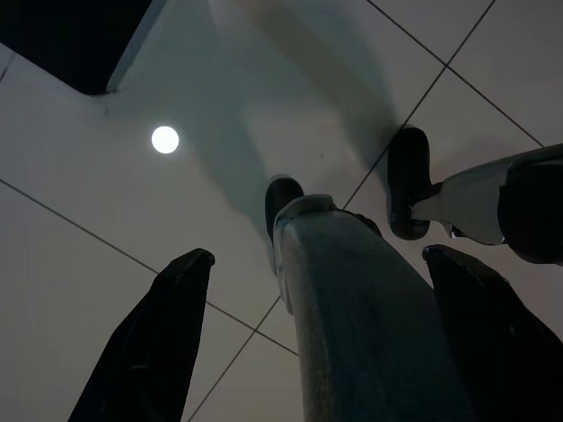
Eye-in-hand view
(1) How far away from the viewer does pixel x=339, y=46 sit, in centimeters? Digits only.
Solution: 57.8
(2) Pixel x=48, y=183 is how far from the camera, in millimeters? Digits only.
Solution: 582
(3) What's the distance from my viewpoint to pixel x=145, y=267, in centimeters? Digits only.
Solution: 61.3
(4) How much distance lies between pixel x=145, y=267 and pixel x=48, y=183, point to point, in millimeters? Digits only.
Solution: 201
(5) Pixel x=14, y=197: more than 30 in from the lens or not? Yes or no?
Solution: No.
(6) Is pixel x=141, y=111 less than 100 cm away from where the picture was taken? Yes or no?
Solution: Yes.
